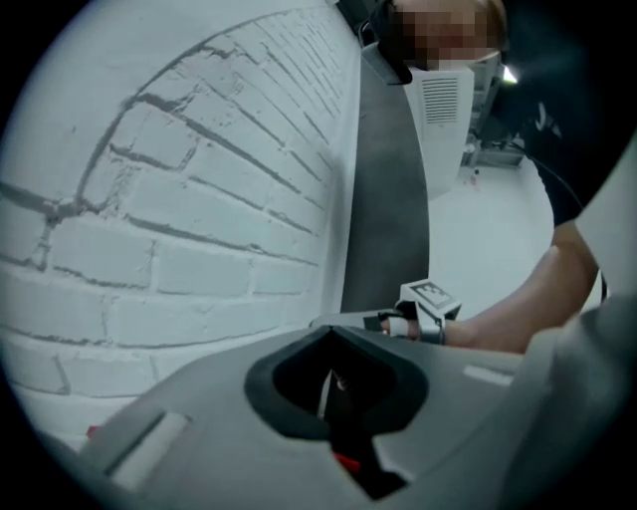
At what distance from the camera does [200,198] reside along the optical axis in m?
0.140

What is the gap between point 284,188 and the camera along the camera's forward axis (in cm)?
25.1

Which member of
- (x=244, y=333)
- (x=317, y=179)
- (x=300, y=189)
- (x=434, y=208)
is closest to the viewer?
(x=244, y=333)

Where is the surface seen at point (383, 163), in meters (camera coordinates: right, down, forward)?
(0.188, -0.267, 0.384)

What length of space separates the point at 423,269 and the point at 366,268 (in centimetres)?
12.9

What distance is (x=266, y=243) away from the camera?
22.2cm

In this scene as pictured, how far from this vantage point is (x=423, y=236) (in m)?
0.298

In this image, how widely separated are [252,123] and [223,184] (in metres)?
0.128

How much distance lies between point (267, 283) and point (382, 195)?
0.352 m

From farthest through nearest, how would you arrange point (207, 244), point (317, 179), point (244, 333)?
point (317, 179)
point (244, 333)
point (207, 244)

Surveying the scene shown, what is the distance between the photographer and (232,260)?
6.91 inches

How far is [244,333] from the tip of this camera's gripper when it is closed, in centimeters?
14.6

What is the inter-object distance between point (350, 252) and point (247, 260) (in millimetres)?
261

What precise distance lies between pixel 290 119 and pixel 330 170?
0.560ft

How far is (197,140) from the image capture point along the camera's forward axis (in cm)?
12.5

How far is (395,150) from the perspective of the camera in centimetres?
36.8

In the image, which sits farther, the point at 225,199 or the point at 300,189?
the point at 300,189

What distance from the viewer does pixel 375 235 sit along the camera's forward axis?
359mm

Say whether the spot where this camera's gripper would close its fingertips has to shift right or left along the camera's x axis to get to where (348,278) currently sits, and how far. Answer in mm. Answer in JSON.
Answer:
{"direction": "right", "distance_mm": 65}

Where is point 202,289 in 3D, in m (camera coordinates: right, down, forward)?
(-0.133, 0.040, 0.143)

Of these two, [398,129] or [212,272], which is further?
[398,129]

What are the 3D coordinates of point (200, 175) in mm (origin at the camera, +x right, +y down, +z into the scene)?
(-140, -92, 137)

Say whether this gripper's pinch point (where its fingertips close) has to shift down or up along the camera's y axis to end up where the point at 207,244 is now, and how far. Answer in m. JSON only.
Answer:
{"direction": "up", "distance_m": 0.065}

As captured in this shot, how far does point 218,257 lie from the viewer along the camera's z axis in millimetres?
160

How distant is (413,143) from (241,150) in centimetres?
45.6

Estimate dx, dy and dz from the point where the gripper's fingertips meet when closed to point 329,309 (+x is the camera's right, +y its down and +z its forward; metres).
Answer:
(0.016, 0.077, 0.234)

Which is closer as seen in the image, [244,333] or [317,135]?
[244,333]
